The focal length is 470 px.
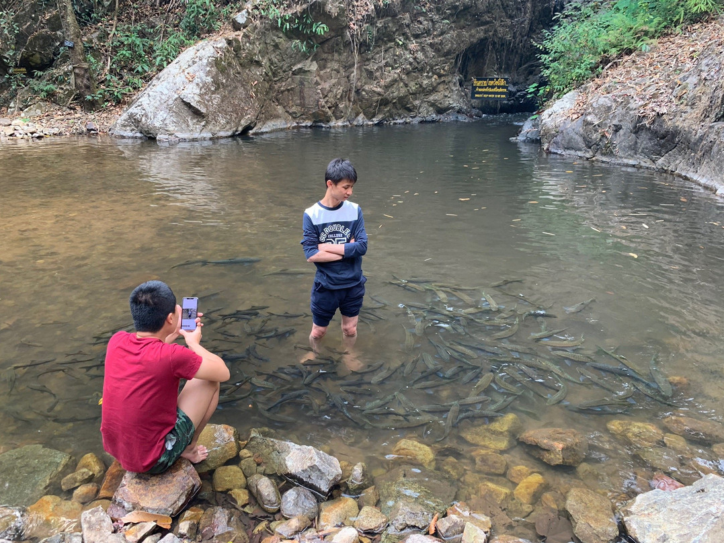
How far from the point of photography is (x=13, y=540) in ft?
7.64

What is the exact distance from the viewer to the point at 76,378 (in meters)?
3.64

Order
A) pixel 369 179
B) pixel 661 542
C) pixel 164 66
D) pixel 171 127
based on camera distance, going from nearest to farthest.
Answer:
pixel 661 542, pixel 369 179, pixel 171 127, pixel 164 66

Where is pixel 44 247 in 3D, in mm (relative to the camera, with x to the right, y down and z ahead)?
(-4167, -312, 6148)

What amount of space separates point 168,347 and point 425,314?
9.14 feet

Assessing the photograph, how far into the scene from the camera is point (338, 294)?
142 inches

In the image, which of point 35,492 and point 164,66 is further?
point 164,66

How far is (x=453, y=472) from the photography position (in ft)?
9.35

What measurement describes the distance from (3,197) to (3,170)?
2.91m

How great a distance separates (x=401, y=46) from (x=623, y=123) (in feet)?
47.5

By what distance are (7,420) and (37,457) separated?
599 millimetres

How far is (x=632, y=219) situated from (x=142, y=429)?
24.6ft

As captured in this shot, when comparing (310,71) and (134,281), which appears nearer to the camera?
(134,281)

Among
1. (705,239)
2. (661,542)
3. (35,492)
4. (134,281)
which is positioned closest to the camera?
(661,542)

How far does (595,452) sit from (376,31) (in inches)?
905

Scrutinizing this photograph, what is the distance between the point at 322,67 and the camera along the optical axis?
69.5 feet

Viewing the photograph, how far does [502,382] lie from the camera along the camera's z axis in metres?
3.62

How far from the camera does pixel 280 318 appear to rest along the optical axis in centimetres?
457

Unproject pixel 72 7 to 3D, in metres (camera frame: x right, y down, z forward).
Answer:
(-10.92, -9.97, 17.68)

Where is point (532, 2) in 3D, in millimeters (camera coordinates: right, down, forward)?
(9341, -14784, 25745)

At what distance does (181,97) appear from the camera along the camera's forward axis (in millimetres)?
15856

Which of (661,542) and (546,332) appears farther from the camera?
(546,332)

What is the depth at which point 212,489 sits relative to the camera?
2.69 m
